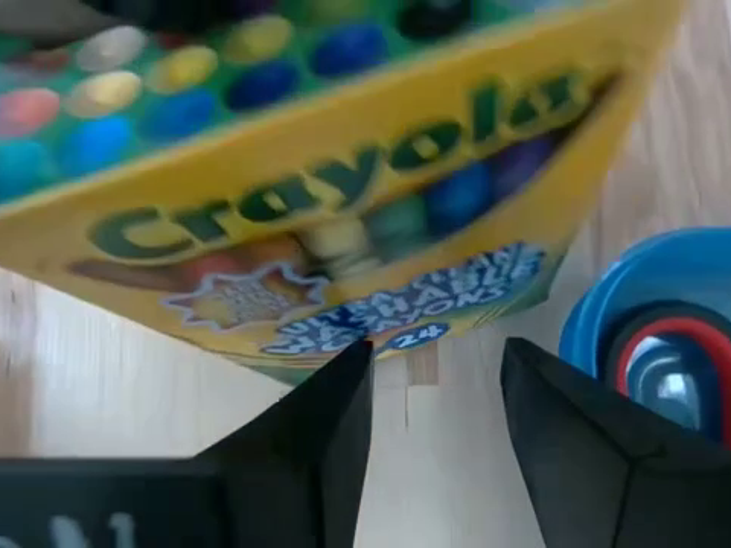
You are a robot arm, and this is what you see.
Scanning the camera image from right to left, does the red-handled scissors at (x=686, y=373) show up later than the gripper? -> no
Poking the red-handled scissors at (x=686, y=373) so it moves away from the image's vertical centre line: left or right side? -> left
